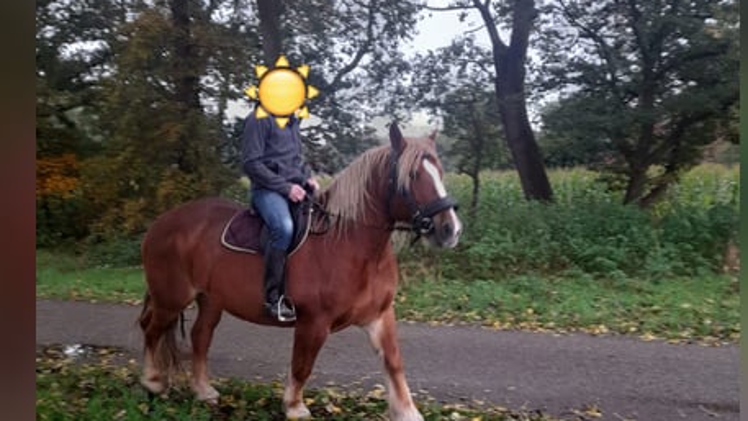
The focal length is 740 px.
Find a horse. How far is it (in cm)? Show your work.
Location: (313, 272)
Edges: (146, 338), (457, 207)
Apparent size = √((457 - 146)² + (338 - 207)²) = 337 px
Physical size ≈ 215.8 cm
Depth = focal length × physical size / apparent size = 740 × 215.8 / 337 = 473.9 cm
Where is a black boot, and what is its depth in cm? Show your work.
Location: (275, 287)
Edges: (272, 248), (282, 321)
Apparent size = √((282 - 272)² + (321 - 248)²) = 74 px
Physical size ≈ 49.4 cm
Depth = focal length × physical size / apparent size = 740 × 49.4 / 74 = 494.0 cm
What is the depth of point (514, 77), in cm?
393.0
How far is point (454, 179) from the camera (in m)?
4.279
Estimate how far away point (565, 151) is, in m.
3.948
